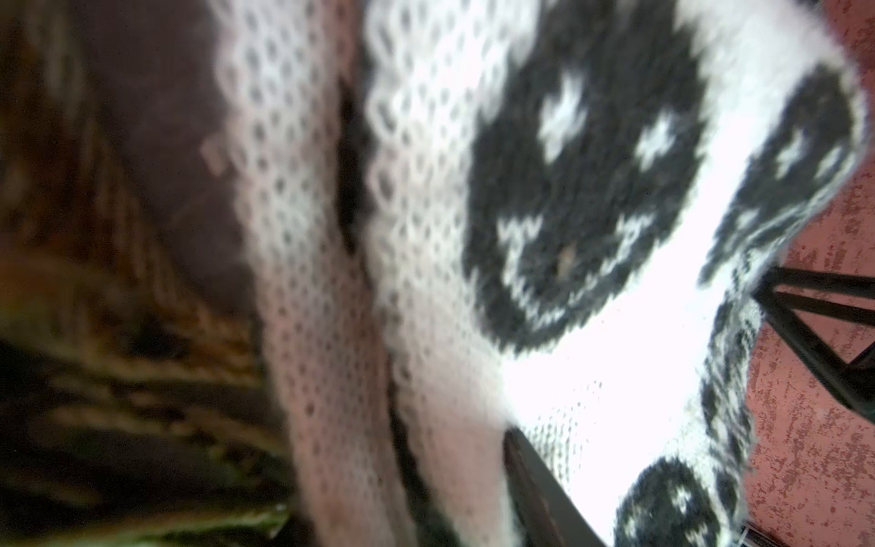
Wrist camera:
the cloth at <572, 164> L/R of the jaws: Right
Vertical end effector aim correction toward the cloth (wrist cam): Up
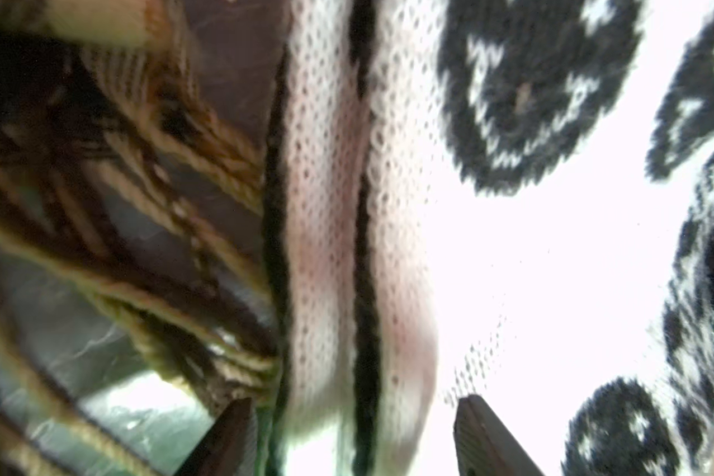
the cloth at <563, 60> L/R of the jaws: Right
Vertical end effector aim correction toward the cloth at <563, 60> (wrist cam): Up
